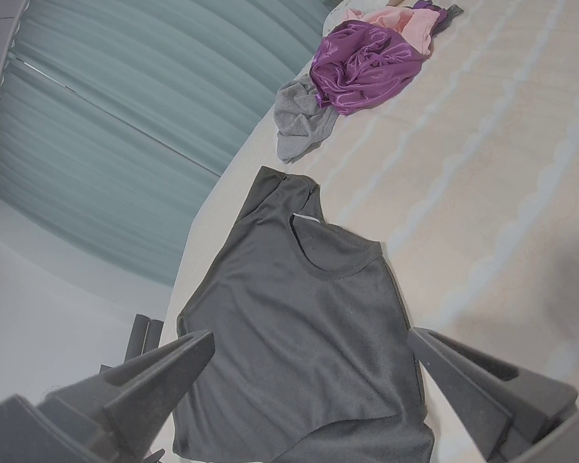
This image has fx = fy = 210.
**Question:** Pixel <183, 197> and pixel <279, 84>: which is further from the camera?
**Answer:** pixel <183, 197>

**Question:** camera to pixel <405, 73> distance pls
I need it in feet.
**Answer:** 0.8

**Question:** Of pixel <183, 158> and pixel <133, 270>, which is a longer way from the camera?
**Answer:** pixel <133, 270>

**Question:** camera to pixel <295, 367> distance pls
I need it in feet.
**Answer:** 0.6

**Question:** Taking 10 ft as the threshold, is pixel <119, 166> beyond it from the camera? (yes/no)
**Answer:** no

